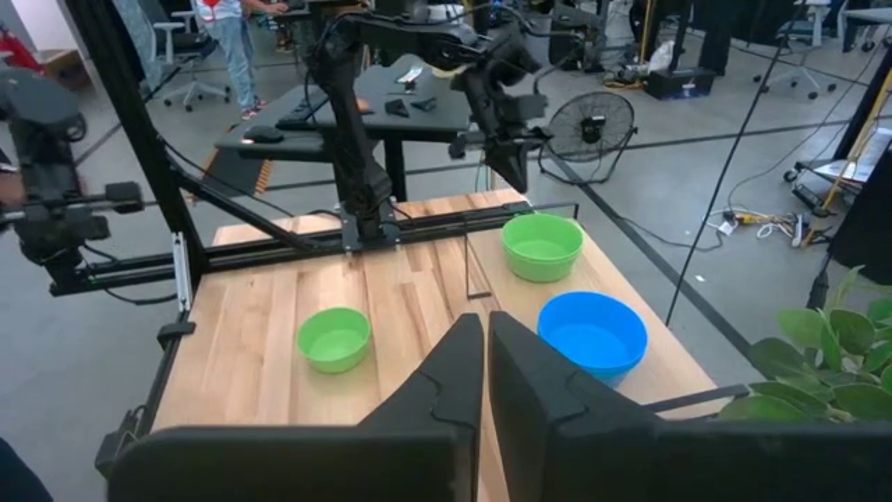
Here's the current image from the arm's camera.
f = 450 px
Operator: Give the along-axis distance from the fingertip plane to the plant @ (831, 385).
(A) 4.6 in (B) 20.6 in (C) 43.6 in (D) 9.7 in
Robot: (A)
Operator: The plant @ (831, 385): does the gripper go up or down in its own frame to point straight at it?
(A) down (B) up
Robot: (A)
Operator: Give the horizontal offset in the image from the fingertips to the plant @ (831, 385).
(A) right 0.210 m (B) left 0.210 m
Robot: (A)
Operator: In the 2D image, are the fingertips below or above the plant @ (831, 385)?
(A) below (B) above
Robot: (B)
